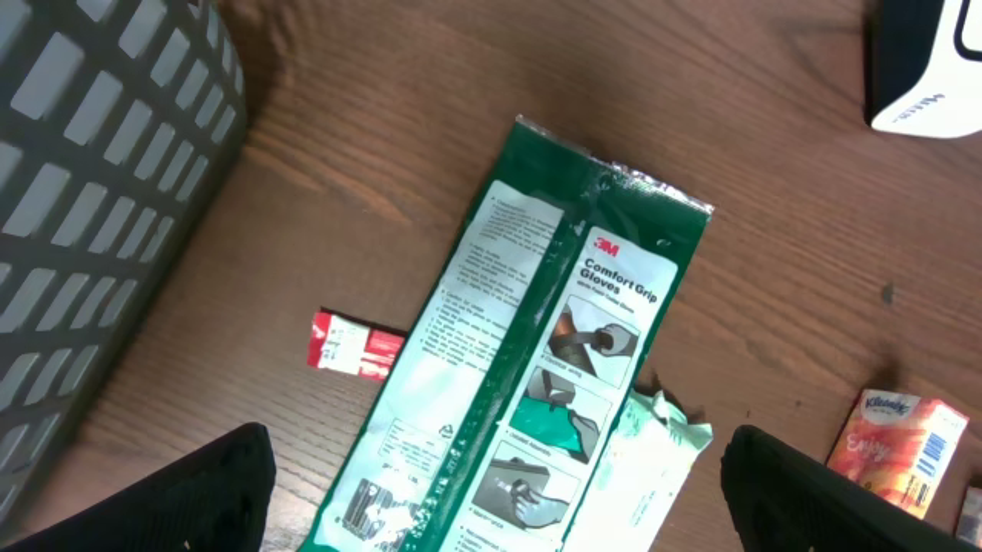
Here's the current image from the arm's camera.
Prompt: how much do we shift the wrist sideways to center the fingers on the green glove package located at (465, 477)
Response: Left 0.6 inches.

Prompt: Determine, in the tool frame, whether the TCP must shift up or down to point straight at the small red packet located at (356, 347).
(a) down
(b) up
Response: (a)

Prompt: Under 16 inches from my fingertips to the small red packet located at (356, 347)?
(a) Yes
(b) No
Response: (a)

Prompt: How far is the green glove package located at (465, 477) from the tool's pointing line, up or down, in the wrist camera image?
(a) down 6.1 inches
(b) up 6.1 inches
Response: (a)

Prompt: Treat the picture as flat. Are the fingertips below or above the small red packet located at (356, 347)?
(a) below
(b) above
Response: (a)

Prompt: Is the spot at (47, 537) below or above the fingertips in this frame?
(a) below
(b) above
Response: (a)

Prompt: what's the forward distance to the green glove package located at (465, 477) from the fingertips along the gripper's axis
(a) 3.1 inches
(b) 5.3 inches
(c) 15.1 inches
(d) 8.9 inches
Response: (b)

